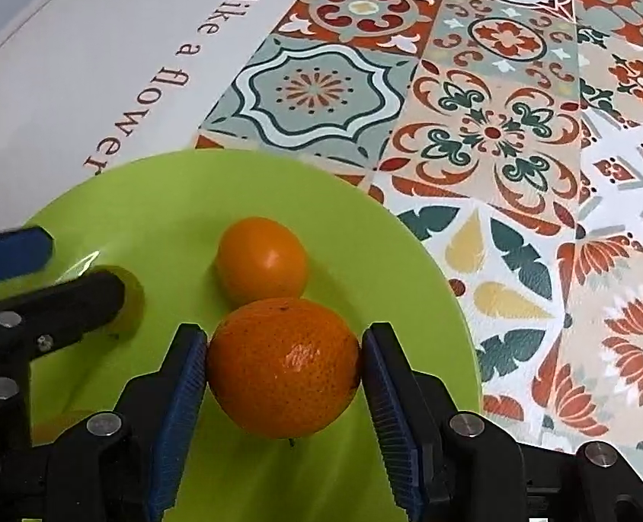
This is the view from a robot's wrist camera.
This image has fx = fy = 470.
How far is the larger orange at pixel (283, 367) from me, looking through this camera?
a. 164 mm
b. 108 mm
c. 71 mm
b
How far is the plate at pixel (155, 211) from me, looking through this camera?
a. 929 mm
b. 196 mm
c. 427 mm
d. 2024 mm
b
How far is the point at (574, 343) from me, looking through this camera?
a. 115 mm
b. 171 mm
b
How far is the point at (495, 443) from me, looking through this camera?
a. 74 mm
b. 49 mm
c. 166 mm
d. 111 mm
a
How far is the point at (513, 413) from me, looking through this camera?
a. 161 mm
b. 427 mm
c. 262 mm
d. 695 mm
a
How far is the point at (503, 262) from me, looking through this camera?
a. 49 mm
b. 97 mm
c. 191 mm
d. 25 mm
c
